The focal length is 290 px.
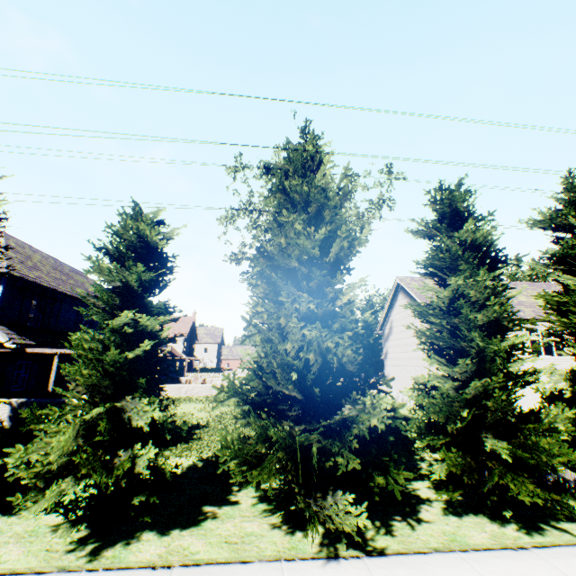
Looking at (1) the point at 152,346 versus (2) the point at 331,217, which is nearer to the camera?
(1) the point at 152,346

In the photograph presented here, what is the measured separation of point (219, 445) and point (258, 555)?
715cm

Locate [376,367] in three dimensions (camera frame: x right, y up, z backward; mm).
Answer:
(12524, -11253, -40688)

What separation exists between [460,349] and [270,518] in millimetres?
7627

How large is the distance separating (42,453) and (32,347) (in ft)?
35.0

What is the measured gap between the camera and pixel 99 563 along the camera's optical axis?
598 centimetres

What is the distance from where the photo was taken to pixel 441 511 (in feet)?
27.9

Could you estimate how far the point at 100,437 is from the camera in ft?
22.5

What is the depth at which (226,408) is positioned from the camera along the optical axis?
18.6 m

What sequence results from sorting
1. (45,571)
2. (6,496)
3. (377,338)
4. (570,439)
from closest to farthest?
(45,571) < (6,496) < (570,439) < (377,338)

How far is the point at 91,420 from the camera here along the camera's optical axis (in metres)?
7.32

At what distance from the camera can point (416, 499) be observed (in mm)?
9242

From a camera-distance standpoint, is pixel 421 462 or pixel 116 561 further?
pixel 421 462

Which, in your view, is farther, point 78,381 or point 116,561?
point 78,381

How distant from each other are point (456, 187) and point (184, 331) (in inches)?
1986

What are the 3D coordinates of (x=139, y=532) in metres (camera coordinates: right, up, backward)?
(-3.74, -6.18, -7.28)

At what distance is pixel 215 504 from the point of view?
343 inches

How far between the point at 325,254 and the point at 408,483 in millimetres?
8735

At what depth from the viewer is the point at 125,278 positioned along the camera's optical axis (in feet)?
26.3

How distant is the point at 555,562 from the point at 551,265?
973cm

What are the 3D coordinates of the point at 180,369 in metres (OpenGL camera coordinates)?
(-3.50, -2.65, -9.37)

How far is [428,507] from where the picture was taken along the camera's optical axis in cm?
877

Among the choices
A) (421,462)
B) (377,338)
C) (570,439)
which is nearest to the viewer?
(570,439)
